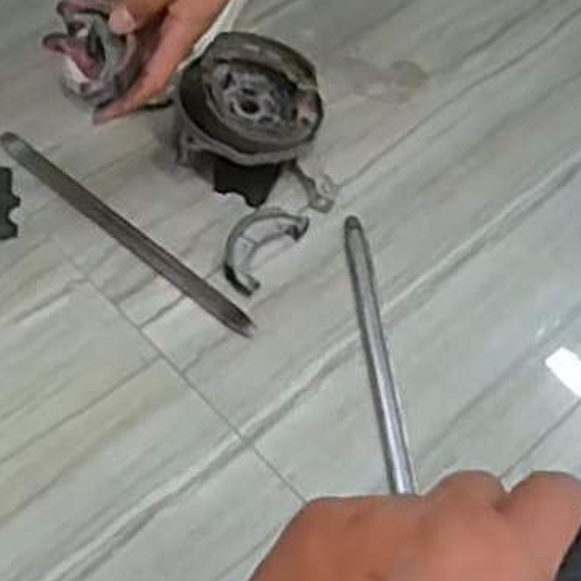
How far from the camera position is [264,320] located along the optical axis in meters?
0.800

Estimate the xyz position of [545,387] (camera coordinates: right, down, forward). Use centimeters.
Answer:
(19.5, 7.5, 79.2)

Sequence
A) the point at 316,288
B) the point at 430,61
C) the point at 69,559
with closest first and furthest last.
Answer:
1. the point at 69,559
2. the point at 316,288
3. the point at 430,61

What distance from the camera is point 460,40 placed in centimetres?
100.0

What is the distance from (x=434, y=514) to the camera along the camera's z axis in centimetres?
30.4

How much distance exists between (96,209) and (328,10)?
0.328 metres

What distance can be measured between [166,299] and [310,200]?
16.1cm

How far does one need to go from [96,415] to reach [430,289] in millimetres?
289

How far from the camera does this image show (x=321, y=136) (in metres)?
0.915

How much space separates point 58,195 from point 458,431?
0.386 metres

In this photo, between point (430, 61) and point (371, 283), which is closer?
point (371, 283)

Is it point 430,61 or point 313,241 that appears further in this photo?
point 430,61

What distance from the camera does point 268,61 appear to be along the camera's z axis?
0.903 metres

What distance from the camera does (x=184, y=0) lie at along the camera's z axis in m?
0.674

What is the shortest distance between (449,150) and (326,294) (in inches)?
7.82

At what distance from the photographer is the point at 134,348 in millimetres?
777

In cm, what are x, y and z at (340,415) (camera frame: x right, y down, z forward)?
(3.8, 9.5, 76.4)

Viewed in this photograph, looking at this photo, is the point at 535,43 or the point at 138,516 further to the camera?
the point at 535,43

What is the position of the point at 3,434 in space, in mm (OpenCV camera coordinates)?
(-213, 107, 732)

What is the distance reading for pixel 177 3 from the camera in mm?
674

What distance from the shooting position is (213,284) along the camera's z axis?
81.7 centimetres

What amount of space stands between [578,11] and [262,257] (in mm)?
449

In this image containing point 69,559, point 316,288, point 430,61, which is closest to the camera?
point 69,559
